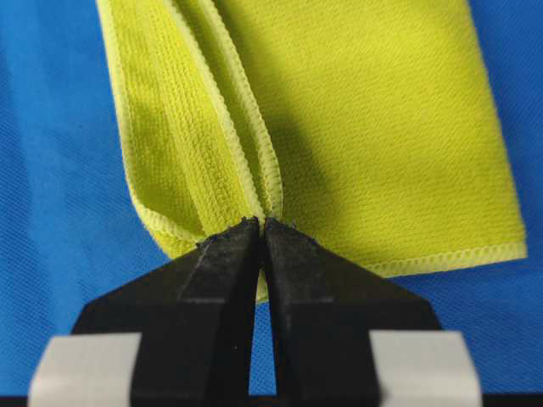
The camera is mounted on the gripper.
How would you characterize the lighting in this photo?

Fairly even, with soft shadows.

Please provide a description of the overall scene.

A yellow-green cloth, partly folded over at its left side, lies on a blue surface. A dark gripper with pale parts at its base reaches in from the bottom of the view, and its tips meet at the edge of the folded cloth.

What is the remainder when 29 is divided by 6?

The remainder is 5.

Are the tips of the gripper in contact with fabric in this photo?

Yes, the tips of the gripper are touching the fabric.

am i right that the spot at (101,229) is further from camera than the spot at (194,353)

Yes.

